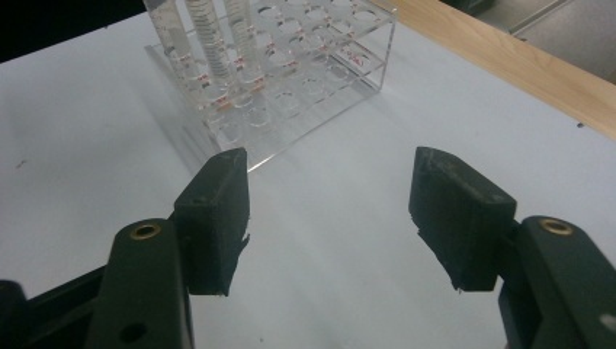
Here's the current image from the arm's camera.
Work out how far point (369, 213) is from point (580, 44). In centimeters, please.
Around 180.4cm, point to point.

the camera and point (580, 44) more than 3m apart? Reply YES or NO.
NO

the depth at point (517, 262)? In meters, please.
Roughly 0.070m from the viewpoint.

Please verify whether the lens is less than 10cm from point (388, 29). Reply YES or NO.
NO

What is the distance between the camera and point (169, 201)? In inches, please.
8.8in, roughly.

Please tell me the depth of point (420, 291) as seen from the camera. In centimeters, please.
Maybe 18.2cm.

